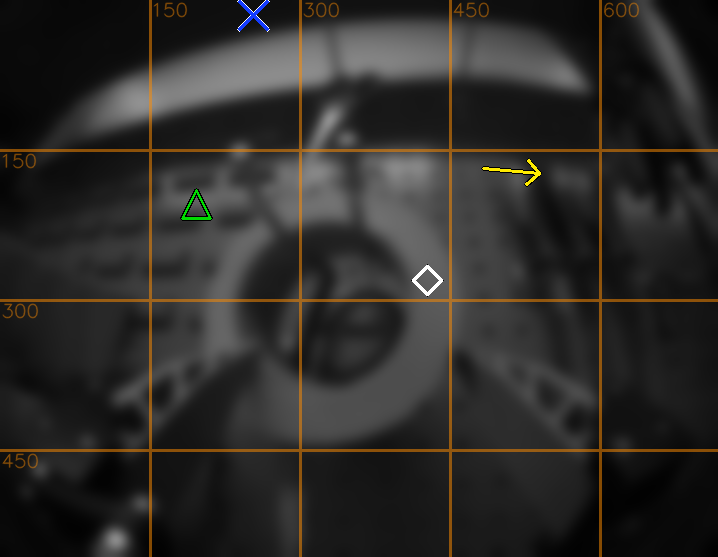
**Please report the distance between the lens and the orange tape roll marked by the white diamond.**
~10.0 centimeters

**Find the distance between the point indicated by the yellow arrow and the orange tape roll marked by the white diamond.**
~21.6 centimeters

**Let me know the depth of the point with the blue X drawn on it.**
~37.6 centimeters

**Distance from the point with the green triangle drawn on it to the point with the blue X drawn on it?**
~37.9 centimeters

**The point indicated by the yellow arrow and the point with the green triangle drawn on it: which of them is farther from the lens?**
The point with the green triangle drawn on it

